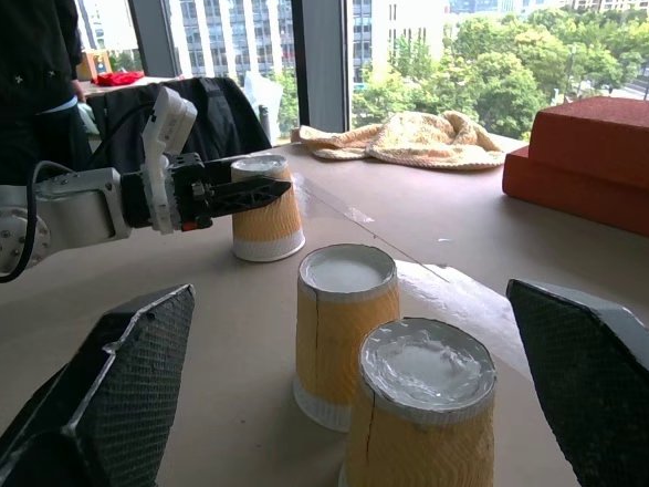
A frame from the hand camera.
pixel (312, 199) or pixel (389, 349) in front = pixel (389, 349)
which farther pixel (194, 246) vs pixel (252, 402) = pixel (194, 246)
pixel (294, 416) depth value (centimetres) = 24
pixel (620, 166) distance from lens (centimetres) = 41
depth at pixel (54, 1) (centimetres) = 92
